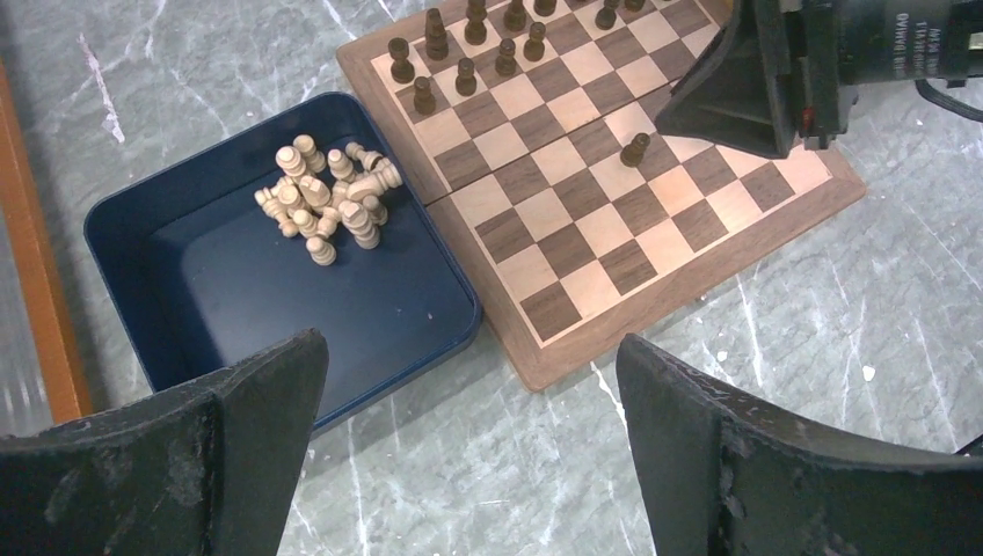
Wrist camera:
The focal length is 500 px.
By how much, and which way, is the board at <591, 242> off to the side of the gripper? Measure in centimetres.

Close to 7.4 cm to the right.

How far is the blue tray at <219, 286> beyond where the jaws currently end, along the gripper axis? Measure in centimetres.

13.3 cm.

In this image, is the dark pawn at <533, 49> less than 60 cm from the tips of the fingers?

yes

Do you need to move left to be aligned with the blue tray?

yes

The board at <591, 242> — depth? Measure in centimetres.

That's 34.0 cm.

